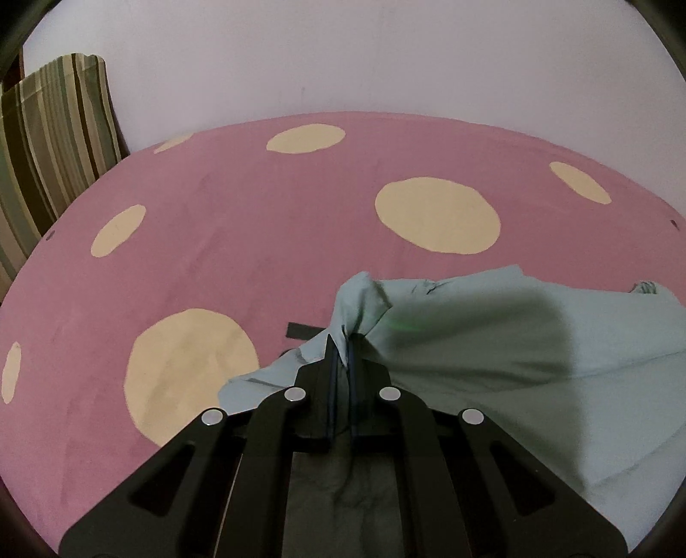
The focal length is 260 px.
| the pink bedspread seen at (258, 224) camera distance | 8 inches |
| distance from camera to the pale blue quilted jacket seen at (492, 355) | 4 inches |
| distance to the surface at (382, 120) minus distance to the surface at (274, 301) | 7 inches |
| depth of the surface at (387, 222) | 7 inches |
| lens-to-surface at (537, 140) distance | 12 inches |
| depth offset the surface at (341, 237) relative to the surface at (530, 438) | 4 inches |
| 3D dist the pale blue quilted jacket seen at (492, 355) to the pink bedspread seen at (258, 224) | 7 inches |
| the surface at (214, 177) camera range | 11 inches |
